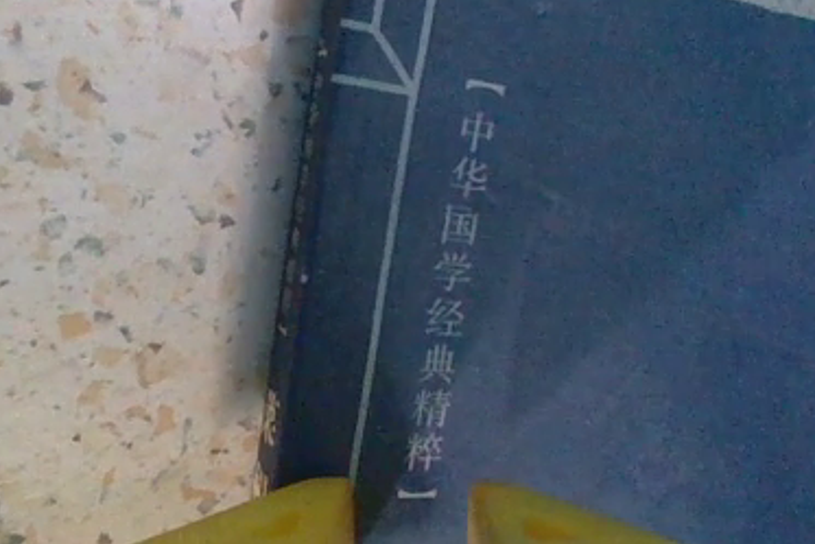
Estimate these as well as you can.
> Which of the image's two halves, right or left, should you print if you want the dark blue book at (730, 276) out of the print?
Left
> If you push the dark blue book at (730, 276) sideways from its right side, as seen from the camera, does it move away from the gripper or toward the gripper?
Toward the gripper
